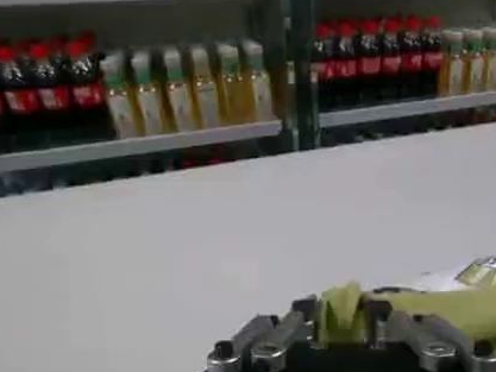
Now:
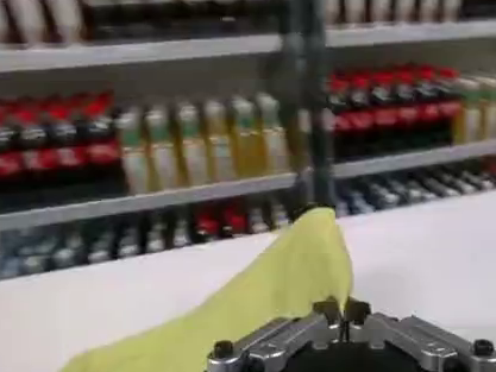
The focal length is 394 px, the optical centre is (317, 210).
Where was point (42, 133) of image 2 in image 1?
[22, 73]
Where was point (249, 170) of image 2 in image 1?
[235, 117]
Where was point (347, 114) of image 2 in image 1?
[333, 62]
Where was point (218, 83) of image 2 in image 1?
[203, 28]
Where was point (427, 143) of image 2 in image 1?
[411, 94]
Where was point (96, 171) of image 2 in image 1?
[81, 115]
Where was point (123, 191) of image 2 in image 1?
[108, 136]
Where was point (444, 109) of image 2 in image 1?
[428, 60]
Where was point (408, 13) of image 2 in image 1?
out of view
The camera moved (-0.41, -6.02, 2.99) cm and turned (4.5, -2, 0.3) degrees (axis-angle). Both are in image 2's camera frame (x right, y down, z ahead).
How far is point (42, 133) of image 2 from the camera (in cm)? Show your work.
Same point in image 1: (22, 73)
Lens distortion: small
Corrected for the turn = (22, 73) rotated by (-4.5, 2, -0.3) degrees = (49, 111)
Parallax in y = 111 - 133 = -22 px
Pixels from centre = 111 - 210 = -99 px
Depth = (focal length * move down - pixels from centre * move ahead) / parallax = (394 * (-6.02) - (-99) * 2.99) / (-22) = (-2371.88 - (-296.01)) / (-22) = -2075.87 / (-22) = 94.4 cm
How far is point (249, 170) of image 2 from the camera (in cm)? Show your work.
Same point in image 1: (235, 117)
Lens distortion: small
Corrected for the turn = (235, 117) rotated by (-4.5, 2, -0.3) degrees = (250, 150)
Parallax in y = 150 - 170 = -20 px
Pixels from centre = 150 - 210 = -60 px
Depth = (focal length * move down - pixels from centre * move ahead) / parallax = (394 * (-6.02) - (-60) * 2.99) / (-20) = (-2371.88 - (-179.4)) / (-20) = -2192.48 / (-20) = 109.6 cm
